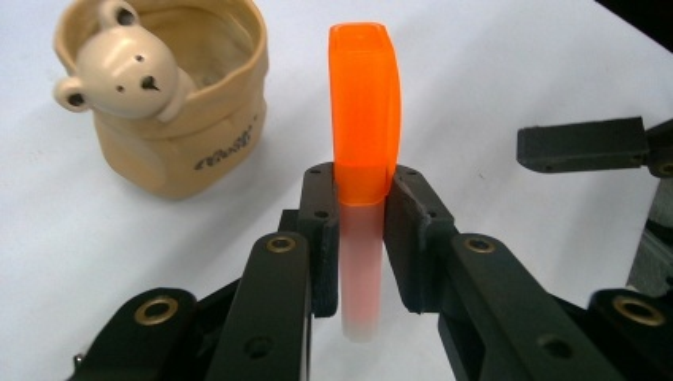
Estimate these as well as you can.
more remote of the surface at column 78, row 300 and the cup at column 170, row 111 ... surface at column 78, row 300
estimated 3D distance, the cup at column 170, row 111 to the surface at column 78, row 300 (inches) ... 4
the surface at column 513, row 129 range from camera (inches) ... 10
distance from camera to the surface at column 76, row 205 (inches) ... 7
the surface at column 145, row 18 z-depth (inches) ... 6
